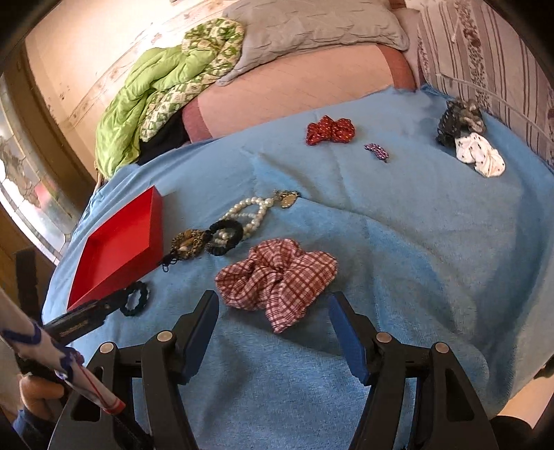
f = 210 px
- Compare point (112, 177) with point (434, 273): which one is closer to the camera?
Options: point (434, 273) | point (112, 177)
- point (434, 273)
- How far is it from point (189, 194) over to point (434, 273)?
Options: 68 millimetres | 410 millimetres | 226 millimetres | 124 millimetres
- 410 millimetres
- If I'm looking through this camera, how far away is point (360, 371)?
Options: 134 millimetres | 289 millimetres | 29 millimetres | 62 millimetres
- 62 millimetres
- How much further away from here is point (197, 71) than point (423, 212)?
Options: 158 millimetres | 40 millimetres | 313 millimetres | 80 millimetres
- 313 millimetres
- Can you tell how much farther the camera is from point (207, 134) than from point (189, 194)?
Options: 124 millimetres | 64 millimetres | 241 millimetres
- 241 millimetres
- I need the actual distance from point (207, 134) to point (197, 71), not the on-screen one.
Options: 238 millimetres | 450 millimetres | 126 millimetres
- 238 millimetres
